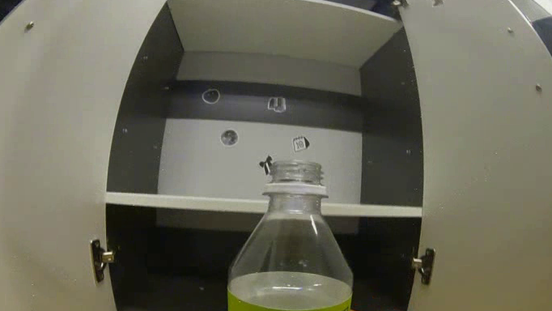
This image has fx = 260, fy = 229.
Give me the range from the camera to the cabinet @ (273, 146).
around 61.4 cm
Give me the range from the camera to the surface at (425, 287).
around 29.2 cm
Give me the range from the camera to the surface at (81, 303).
around 18.2 cm
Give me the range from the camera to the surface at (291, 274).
around 9.2 cm
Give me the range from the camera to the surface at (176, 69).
around 60.9 cm
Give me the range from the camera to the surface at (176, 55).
around 57.6 cm
